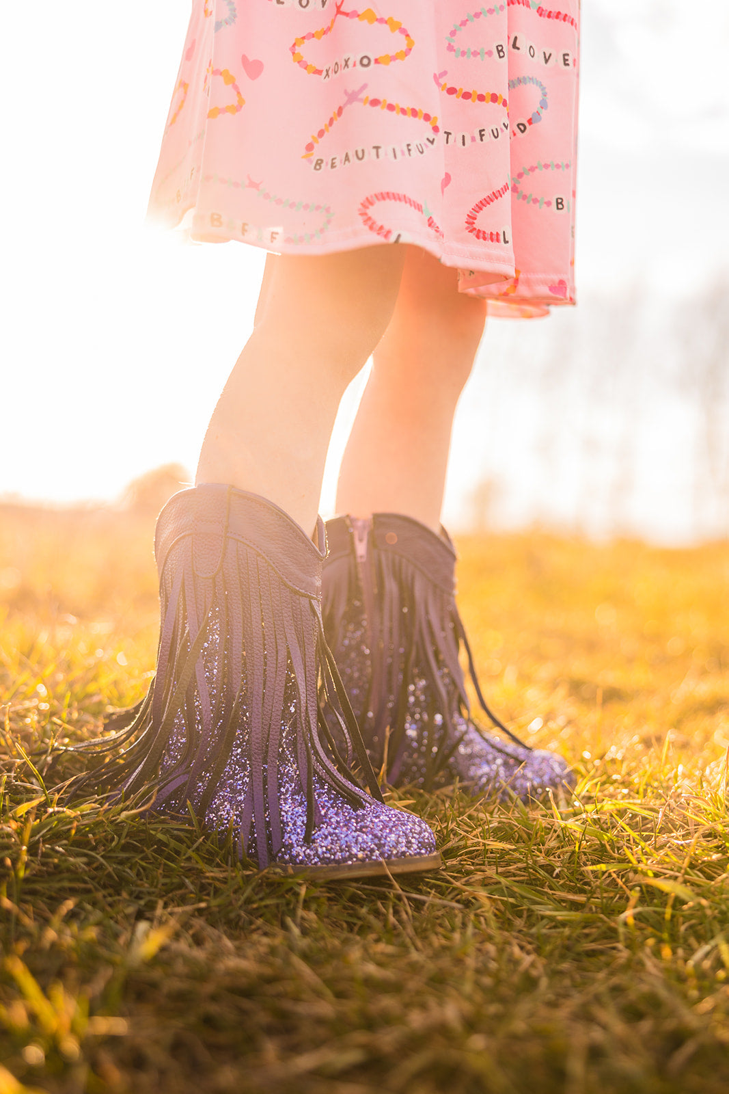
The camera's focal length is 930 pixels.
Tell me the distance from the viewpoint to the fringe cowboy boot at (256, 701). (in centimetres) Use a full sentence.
From where the picture was taken, the fringe cowboy boot at (256, 701) is about 42.9 centimetres away.
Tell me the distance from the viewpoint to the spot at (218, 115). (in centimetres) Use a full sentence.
From where the picture was taken, the spot at (218, 115) is about 40.2 centimetres away.
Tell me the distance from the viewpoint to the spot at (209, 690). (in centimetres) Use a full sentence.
From where the picture was taken, the spot at (209, 690) is about 43.5 centimetres away.
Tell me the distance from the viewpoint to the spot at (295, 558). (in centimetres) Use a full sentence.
From where the picture was taken, the spot at (295, 558) is about 43.9 centimetres away.
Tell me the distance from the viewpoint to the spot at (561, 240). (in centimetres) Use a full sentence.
From where the picture was taken, the spot at (561, 240) is about 50.6 centimetres away.
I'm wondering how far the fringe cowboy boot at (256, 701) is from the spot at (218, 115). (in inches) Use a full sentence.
As the crow flies, the spot at (218, 115) to the fringe cowboy boot at (256, 701) is 10.2 inches.
